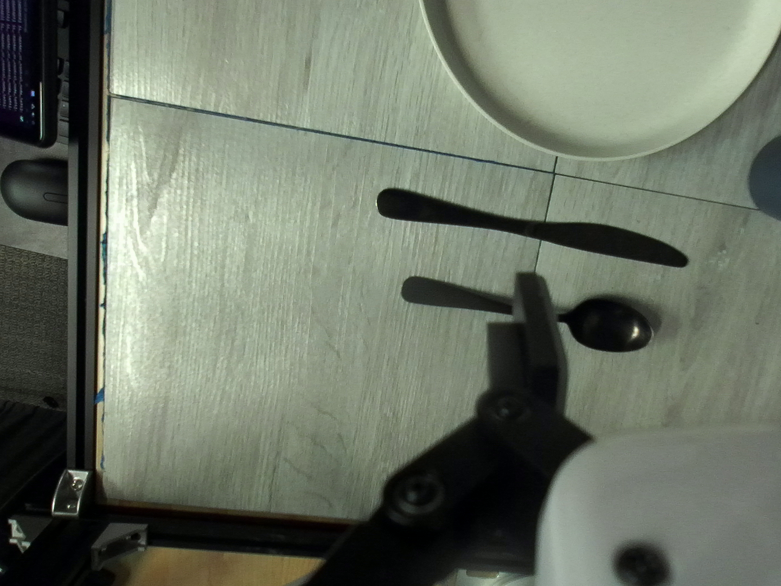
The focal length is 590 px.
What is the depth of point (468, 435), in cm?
10.9
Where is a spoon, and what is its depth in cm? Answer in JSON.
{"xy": [610, 324], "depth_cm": 45.7}
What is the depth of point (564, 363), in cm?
11.8
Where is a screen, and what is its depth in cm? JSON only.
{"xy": [4, 71], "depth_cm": 36.5}
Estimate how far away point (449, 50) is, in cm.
38.3
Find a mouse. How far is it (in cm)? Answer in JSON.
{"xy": [34, 188], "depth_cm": 82.1}
